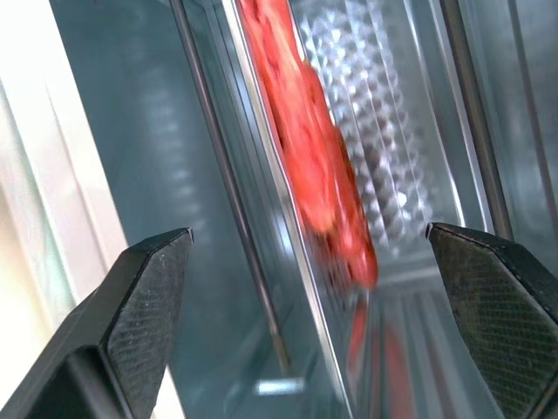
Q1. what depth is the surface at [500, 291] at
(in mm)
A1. 69 millimeters.

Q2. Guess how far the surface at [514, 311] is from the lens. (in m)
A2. 0.065 meters.

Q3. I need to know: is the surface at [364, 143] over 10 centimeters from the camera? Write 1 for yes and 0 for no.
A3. 1

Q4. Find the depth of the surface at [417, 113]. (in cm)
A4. 27.8 centimeters.

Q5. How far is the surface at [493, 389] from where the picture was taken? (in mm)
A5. 74 millimeters.

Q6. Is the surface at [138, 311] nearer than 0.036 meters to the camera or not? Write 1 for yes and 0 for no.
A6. 0

